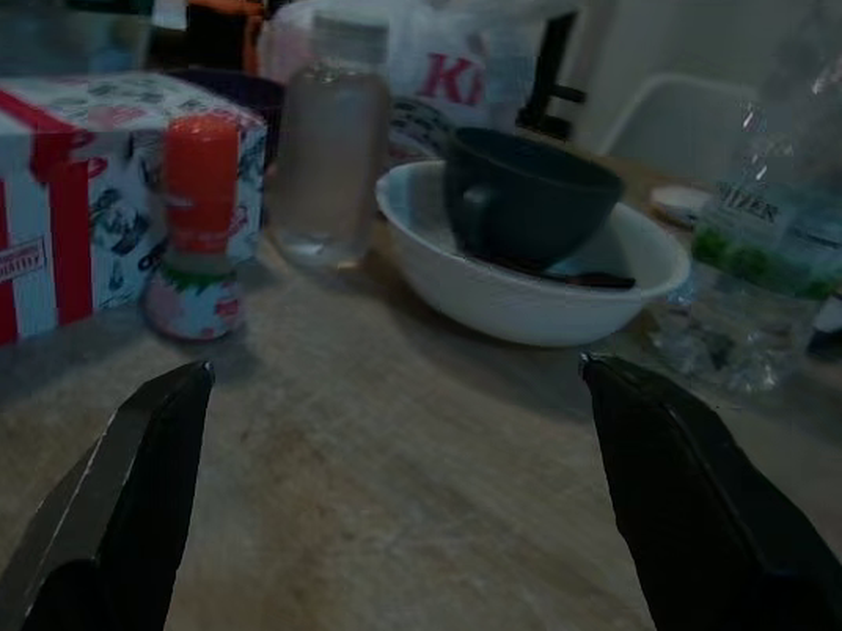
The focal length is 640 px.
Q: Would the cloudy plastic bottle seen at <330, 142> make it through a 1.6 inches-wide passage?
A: Nope.
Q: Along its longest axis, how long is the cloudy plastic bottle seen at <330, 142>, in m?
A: About 0.15 metres.
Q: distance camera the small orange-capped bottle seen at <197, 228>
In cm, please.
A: About 31 centimetres.
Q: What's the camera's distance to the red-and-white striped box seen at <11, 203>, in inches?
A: About 11 inches.
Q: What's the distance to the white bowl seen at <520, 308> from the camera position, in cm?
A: About 33 centimetres.
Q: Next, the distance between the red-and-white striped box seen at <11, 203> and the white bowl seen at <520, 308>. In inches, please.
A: About 10 inches.
